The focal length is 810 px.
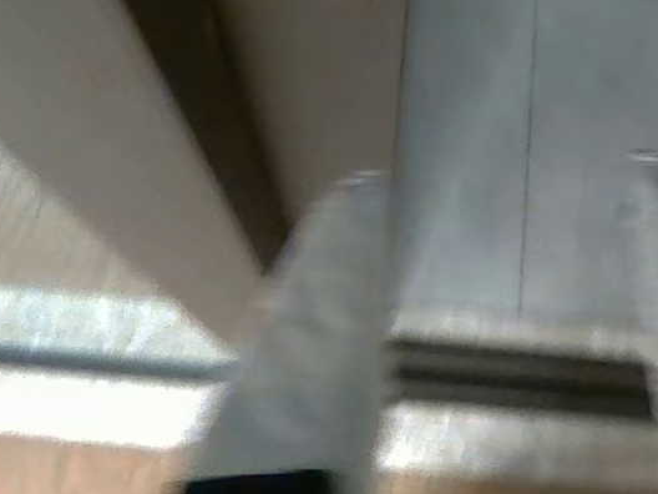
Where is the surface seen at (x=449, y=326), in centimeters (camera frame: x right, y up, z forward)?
(19.7, -12.8, 130.2)

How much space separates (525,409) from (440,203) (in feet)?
1.19

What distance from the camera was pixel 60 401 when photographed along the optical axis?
1319 millimetres

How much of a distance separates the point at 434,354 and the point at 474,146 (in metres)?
0.36

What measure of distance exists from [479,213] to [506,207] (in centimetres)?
4.7

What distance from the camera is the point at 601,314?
1.28m

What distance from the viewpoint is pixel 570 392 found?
123.5 centimetres

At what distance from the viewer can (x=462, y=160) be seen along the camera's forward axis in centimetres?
135.7

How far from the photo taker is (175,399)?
1.30 meters

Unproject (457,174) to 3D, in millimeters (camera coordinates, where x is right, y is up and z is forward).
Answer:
(219, 123, 1353)

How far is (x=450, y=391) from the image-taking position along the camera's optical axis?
1.25m

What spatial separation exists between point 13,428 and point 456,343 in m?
0.69

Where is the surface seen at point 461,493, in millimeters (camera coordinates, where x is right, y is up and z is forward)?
(201, -371, 1209)

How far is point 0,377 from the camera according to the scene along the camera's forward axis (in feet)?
4.38

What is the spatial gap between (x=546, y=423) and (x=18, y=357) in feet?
2.81

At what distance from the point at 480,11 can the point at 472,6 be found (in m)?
0.02

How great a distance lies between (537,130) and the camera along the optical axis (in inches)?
53.44

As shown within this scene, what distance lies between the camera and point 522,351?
4.197 feet
